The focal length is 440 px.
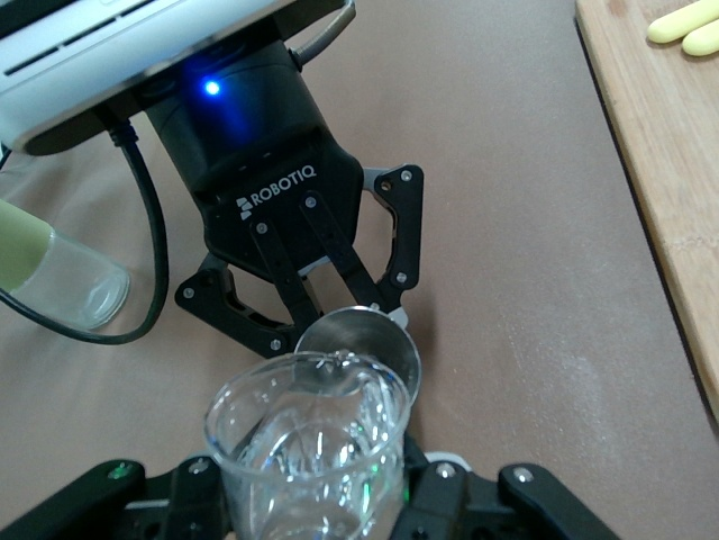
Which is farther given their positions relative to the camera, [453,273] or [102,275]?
[102,275]

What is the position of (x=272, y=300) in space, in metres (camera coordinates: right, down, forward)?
(-0.071, 0.023, 0.345)

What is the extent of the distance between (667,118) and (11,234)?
47.3 centimetres

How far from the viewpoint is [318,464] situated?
4.58 inches

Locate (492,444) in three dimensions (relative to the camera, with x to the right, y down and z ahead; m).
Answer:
(0.071, 0.094, 0.234)

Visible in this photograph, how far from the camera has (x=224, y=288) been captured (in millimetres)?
197

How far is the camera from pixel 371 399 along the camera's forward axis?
12.8 cm

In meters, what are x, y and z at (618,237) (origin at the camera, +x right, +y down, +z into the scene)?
(0.153, -0.020, 0.258)

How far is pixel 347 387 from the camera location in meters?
0.133

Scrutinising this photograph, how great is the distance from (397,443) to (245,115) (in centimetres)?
12.7

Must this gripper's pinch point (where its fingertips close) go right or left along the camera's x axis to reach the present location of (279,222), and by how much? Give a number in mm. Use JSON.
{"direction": "left", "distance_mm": 24}

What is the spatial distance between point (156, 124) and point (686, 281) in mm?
255

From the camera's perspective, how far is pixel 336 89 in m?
0.442

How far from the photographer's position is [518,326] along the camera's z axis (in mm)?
258

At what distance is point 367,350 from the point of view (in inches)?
7.33

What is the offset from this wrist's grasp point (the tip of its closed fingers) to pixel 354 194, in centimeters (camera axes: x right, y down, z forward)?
(0.7, -9.3, 2.3)

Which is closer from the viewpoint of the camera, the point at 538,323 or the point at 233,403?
the point at 233,403

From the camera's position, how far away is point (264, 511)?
102 mm

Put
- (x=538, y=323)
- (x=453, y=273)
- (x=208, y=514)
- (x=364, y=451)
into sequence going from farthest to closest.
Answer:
(x=453, y=273) → (x=538, y=323) → (x=364, y=451) → (x=208, y=514)

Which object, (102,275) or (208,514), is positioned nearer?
(208,514)

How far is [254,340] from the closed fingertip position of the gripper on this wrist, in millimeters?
59

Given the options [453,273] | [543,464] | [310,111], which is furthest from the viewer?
[453,273]

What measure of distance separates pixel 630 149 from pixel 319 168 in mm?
201

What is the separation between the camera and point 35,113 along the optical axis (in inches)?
4.79

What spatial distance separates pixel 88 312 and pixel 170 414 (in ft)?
0.487

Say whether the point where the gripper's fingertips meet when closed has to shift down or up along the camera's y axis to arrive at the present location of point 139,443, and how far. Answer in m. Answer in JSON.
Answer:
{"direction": "down", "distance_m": 0.073}

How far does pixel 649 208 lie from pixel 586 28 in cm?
16.7
